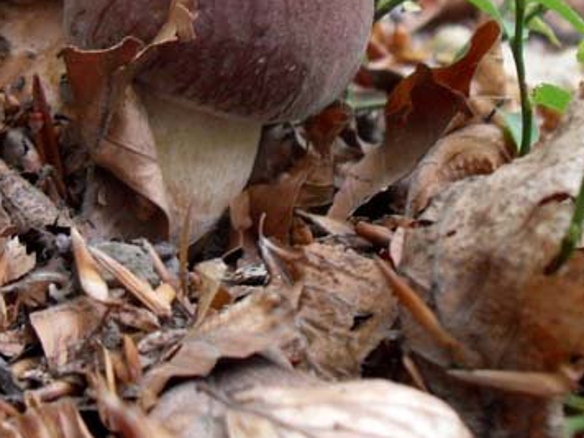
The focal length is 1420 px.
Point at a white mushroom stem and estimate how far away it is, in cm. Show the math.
Location: (200, 158)
Edge pixels: (171, 97), (220, 215)
Apparent size = sqrt((220 - 171)**2 + (215 - 97)**2) = 128 px
True size ~ 2.7 cm
Depth = focal length * true size / apparent size = 1420 * 2.7 / 128 = 30.0 cm
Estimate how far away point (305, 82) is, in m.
0.29
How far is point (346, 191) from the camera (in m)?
0.31
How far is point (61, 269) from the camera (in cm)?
27.2
